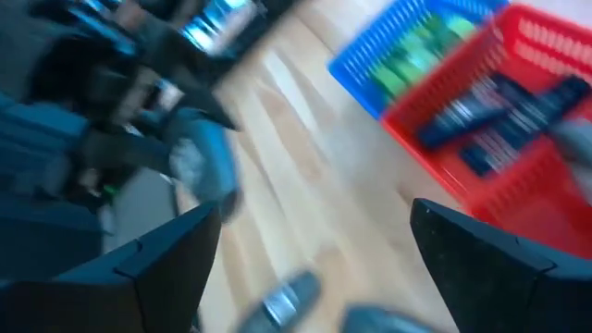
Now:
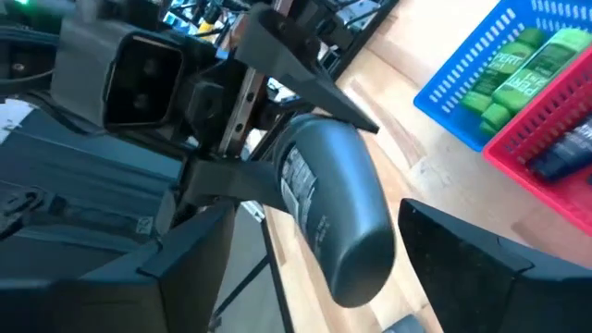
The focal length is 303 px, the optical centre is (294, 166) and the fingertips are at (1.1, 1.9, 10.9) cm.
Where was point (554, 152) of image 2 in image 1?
[435, 125]
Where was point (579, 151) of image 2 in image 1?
[455, 126]
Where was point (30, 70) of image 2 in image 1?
out of view
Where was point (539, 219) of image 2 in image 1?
[418, 182]
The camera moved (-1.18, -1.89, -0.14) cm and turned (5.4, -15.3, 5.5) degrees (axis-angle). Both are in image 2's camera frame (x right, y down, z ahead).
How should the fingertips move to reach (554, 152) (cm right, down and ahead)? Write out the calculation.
Match in image 1: (435, 125)
Lens distortion: small
Corrected for the turn = (435, 125) rotated by (-5.4, 15.3, -5.5) degrees = (543, 129)
Disparity in y = 129 - 152 = -23 px
Pixels from centre = 129 - 166 = -37 px
Depth = (focal length · move down - pixels from centre · move ahead) / disparity = (303 · (-1.89) - (-37) · (-0.14)) / (-23) = (-572.67 - 5.18) / (-23) = -577.85 / (-23) = 25.1 cm
Right of the camera ≈ 21.9 cm
Down from the camera ≈ -1.2 cm
From the fingertips = (right, down, depth) - fingertips = (21.9, -1.2, 25.1) - (1.1, 1.9, 10.9) = (20.8, -3.1, 14.2) cm
Would closing now pinch that exact spot? no
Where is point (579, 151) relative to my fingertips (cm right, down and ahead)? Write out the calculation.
Match in image 1: (455, 126)
Lens distortion: small
Corrected for the turn = (455, 126) rotated by (-5.4, 15.3, -5.5) degrees = (572, 127)
Disparity in y = 127 - 151 = -24 px
Pixels from centre = 127 - 166 = -39 px
Depth = (focal length · move down - pixels from centre · move ahead) / disparity = (303 · (-1.89) - (-39) · (-0.14)) / (-24) = (-572.67 - 5.46) / (-24) = -578.13 / (-24) = 24.1 cm
Right of the camera ≈ 23.0 cm
Down from the camera ≈ -1.2 cm
From the fingertips = (right, down, depth) - fingertips = (23.0, -1.2, 24.1) - (1.1, 1.9, 10.9) = (21.9, -3.1, 13.2) cm
Would closing now pinch that exact spot? no
